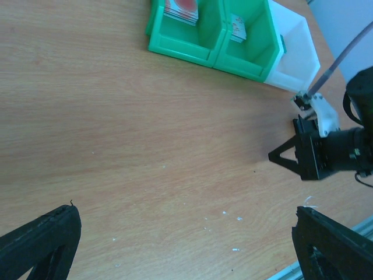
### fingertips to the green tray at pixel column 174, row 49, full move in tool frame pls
Roughly 2.3 centimeters to the left, 4.0 centimeters up and 33.3 centimeters forward.

